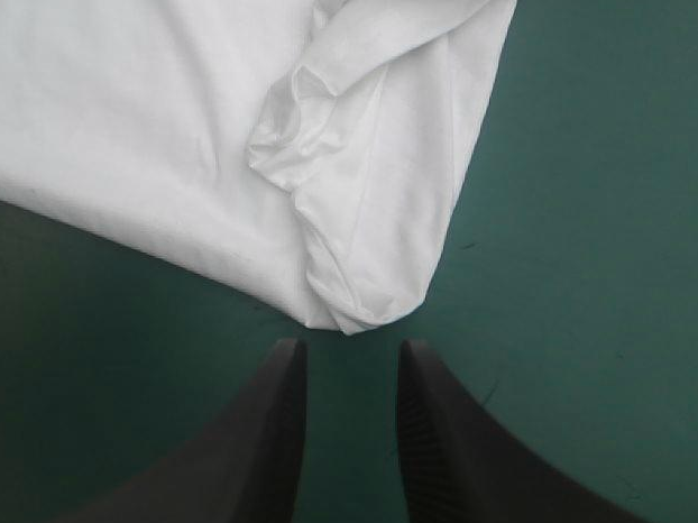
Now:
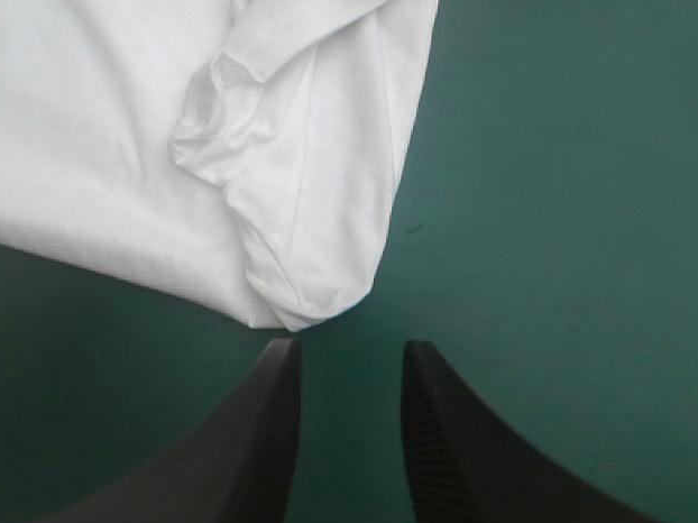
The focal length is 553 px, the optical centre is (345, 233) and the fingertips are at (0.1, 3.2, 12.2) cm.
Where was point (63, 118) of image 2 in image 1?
[148, 116]
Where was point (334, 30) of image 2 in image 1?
[407, 51]
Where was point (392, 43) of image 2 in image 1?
[460, 64]
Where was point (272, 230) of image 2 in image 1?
[334, 236]
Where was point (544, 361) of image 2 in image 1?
[586, 386]
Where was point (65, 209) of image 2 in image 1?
[145, 201]
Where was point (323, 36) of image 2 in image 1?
[396, 55]
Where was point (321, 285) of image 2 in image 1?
[377, 292]
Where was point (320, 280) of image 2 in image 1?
[376, 287]
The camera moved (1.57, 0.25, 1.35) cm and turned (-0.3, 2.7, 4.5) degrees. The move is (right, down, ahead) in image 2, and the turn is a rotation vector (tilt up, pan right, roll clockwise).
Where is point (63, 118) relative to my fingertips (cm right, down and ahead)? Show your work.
Same point in image 1: (148, 116)
Lens distortion: small
With the camera's turn undone = (148, 116) rotated by (0.3, -2.7, -4.5) degrees = (109, 128)
Shift in x = 109 - 63 = 46 px
Pixels from centre = 109 - 345 = -236 px
Depth = (focal length * move right - pixels from centre * move ahead) / shift = (553 * 1.57 - (-236) * 1.35) / 46 = (868.21 - (-318.6)) / 46 = 1186.81 / 46 = 25.8 cm
Right of the camera = (x - centre x) * depth / focal length = (63 - 345) * 25.8 / 553 = -13.2 cm
Down from the camera = (y - centre y) * depth / focal length = (118 - 233) * 25.8 / 553 = -5.4 cm
From the fingertips = (right, down, depth) - fingertips = (-13.2, -5.4, 25.8) - (0.1, 3.2, 12.2) = (-13.3, -8.6, 13.6) cm
If I closed now, would that point be between the fingertips? no
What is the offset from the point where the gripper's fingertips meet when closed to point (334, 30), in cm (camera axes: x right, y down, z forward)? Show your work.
Same point in image 1: (407, 51)
Lens distortion: small
With the camera's turn undone = (407, 51) rotated by (0.3, -2.7, -4.5) degrees = (366, 45)
Shift in x = 366 - 334 = 32 px
Pixels from centre = 366 - 345 = 21 px
Depth = (focal length * move right - pixels from centre * move ahead) / shift = (553 * 1.57 - 21 * 1.35) / 32 = (868.21 - 28.35) / 32 = 839.86 / 32 = 26.2 cm
Right of the camera = (x - centre x) * depth / focal length = (334 - 345) * 26.2 / 553 = -0.5 cm
Down from the camera = (y - centre y) * depth / focal length = (30 - 233) * 26.2 / 553 = -9.6 cm
From the fingertips = (right, down, depth) - fingertips = (-0.5, -9.6, 26.2) - (0.1, 3.2, 12.2) = (-0.6, -12.8, 14.0) cm
If I closed now, would that point be between the fingertips? no
